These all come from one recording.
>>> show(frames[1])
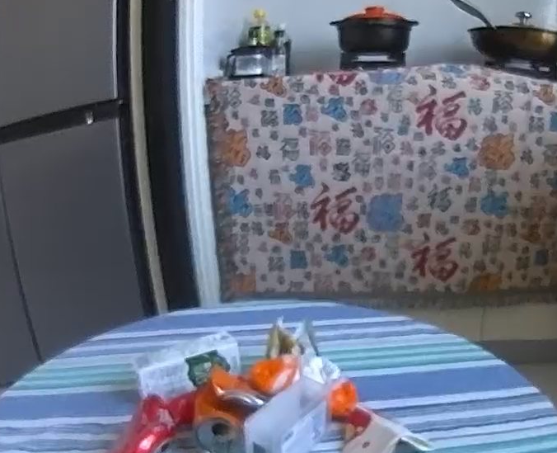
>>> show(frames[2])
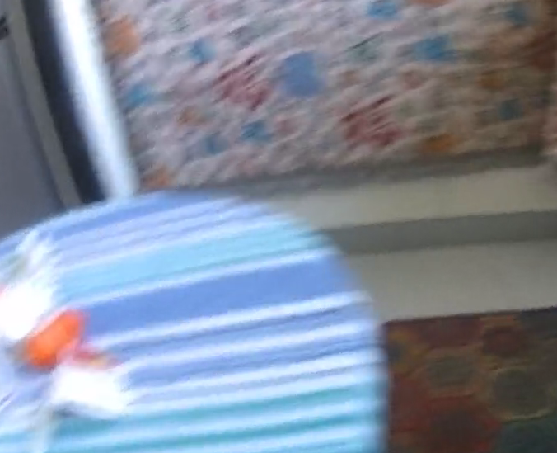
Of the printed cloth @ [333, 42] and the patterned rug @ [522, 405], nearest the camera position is the patterned rug.
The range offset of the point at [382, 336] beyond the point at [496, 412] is 219 mm.
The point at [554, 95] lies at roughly 842 mm from the camera.
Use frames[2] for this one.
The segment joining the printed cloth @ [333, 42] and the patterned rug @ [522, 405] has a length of 716 mm.
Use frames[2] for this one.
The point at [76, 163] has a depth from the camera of 1044 mm.
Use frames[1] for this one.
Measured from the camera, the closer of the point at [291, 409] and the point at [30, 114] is the point at [291, 409].
